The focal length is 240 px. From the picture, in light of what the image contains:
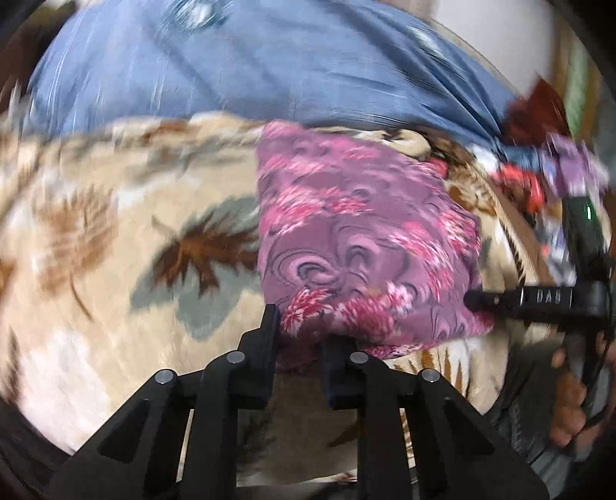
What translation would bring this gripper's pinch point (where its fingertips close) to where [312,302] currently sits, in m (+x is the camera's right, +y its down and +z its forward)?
(0.006, -0.012, -0.023)

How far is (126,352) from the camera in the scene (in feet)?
0.36

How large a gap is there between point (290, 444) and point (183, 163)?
310 millimetres

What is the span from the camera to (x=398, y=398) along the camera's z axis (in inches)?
2.49

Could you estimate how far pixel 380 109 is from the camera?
1.461 ft

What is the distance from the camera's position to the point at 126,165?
0.823 feet

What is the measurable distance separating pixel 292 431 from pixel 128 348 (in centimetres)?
11.2

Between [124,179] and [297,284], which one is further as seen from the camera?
[124,179]

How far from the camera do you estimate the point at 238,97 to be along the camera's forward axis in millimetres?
408

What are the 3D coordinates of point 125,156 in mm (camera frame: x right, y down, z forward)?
(-271, -149, 270)

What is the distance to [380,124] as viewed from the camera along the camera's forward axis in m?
0.46

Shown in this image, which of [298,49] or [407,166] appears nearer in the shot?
[407,166]

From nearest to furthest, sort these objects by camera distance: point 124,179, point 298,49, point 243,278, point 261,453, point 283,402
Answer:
point 261,453, point 283,402, point 243,278, point 124,179, point 298,49

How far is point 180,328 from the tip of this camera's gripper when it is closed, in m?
0.08

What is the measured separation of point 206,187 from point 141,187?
0.272 ft

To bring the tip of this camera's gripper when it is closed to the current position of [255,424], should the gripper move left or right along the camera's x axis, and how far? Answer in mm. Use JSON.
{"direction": "left", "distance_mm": 24}

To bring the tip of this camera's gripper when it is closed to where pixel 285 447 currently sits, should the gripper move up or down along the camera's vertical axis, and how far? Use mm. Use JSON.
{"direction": "down", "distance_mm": 74}

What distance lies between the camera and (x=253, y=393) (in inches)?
2.62

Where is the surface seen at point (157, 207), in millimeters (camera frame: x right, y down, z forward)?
(-138, -43, 197)

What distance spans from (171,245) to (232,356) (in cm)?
13.1

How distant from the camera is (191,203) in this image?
208 millimetres

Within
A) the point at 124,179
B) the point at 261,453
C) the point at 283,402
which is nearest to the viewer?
the point at 261,453

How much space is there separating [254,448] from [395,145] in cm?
52.4

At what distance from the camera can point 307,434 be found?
10.7cm

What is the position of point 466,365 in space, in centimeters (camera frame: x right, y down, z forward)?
(14.2, 9.6, 14.7)

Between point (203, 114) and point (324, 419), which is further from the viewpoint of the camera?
point (203, 114)

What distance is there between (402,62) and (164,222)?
597mm
